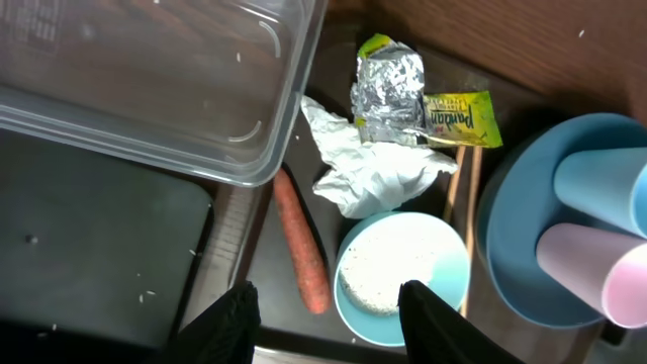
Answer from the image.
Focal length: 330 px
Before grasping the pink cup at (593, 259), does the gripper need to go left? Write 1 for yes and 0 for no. 0
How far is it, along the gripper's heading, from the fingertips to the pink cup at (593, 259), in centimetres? around 14.8 centimetres
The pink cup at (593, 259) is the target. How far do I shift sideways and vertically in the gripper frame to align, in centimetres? 22.7 centimetres to the right / 10.7 centimetres down
